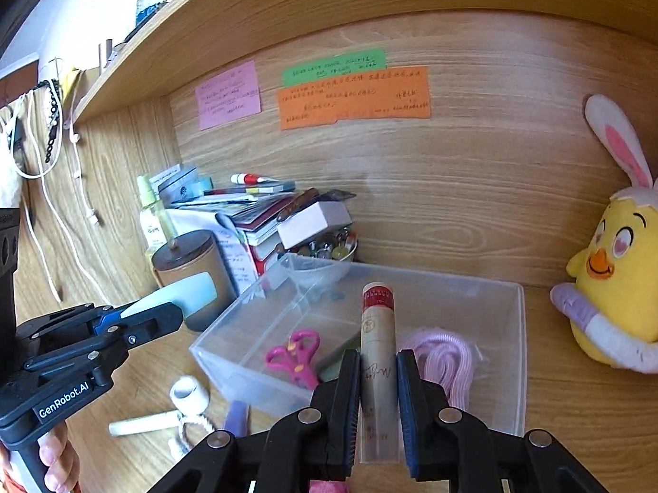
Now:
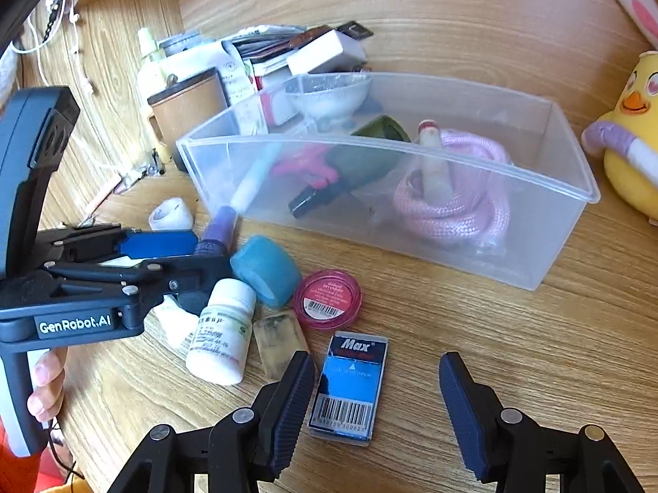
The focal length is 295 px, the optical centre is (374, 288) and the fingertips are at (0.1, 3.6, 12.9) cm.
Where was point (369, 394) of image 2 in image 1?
out of view
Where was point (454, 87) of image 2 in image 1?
[428, 279]
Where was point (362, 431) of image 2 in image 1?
out of view
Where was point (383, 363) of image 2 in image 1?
out of view
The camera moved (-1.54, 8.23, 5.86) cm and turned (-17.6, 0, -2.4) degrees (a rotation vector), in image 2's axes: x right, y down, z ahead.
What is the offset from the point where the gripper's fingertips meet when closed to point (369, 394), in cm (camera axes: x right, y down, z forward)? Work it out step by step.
Same point in image 1: out of view, so can't triangulate
Depth by eye ≈ 12.0 cm
Right of the camera ≈ -0.2 cm
Down from the camera ≈ 4.5 cm
From the fingertips = (right, down, depth) - fingertips = (-0.2, 4.5, 12.0) - (0.1, 3.6, 12.9) = (-0.3, 0.9, -0.9) cm
Between the fingers? yes
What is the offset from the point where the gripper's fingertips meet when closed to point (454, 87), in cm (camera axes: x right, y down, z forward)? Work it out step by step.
Same point in image 1: (428, 279)
Lens distortion: too large to triangulate
Depth by eye ≈ 20.3 cm
Right of the camera ≈ 6.9 cm
Down from the camera ≈ -17.2 cm
From the fingertips = (right, down, depth) - fingertips = (6.9, -17.2, 20.3) - (0.1, 3.6, 12.9) = (6.8, -20.8, 7.4) cm
Between the fingers? no
